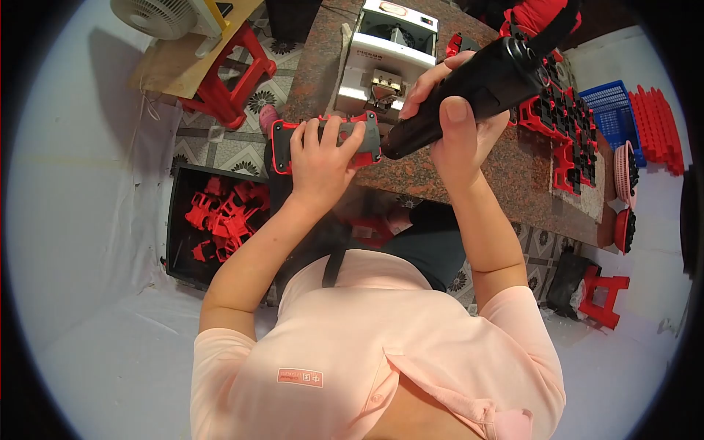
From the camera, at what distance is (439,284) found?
50.8 cm

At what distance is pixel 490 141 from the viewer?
138 millimetres

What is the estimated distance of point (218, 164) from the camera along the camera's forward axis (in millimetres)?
974

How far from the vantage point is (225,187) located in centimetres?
87.5

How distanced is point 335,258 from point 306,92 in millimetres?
315

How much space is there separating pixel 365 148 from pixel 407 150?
0.095 m

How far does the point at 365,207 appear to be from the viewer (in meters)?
1.093

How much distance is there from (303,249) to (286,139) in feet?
0.790

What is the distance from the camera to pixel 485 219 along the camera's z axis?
0.221 meters

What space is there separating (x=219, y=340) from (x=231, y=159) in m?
1.014

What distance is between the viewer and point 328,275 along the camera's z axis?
14.42 inches

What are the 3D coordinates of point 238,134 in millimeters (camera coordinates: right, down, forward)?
(-590, -439, 987)

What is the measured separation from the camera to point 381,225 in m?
0.925

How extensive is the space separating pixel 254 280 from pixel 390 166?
30.0 cm

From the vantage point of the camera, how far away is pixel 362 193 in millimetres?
1052

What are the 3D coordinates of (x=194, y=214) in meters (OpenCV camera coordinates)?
(-0.668, -0.026, 0.771)

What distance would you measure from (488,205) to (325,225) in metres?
0.363

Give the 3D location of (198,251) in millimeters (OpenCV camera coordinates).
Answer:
(-675, 136, 808)
